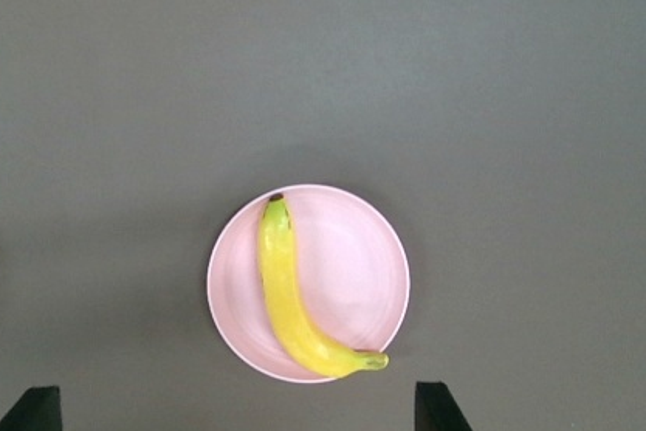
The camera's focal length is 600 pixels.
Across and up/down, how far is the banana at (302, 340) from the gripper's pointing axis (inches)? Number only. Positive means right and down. (1.5, 5.8)
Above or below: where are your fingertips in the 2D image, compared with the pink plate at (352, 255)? below
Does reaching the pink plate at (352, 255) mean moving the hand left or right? right
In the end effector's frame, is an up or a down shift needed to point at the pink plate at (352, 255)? down
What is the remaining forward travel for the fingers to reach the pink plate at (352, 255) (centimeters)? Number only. 42.5
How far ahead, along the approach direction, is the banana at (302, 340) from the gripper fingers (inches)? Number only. 15.8
